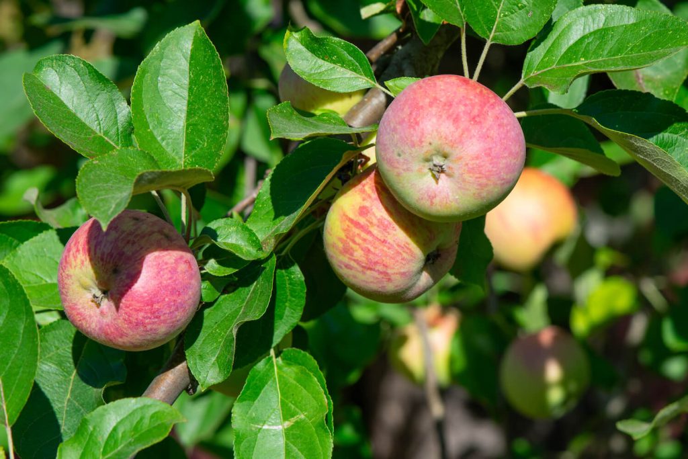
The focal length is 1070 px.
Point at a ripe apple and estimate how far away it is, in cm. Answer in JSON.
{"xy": [450, 148], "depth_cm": 47.8}
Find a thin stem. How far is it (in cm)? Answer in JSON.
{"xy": [541, 112], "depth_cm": 52.1}
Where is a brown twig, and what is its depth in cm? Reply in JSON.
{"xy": [355, 116], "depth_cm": 57.4}
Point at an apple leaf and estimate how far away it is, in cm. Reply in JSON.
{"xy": [182, 102], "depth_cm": 54.5}
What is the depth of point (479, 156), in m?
0.476
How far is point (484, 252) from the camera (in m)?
0.609
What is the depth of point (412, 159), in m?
0.481
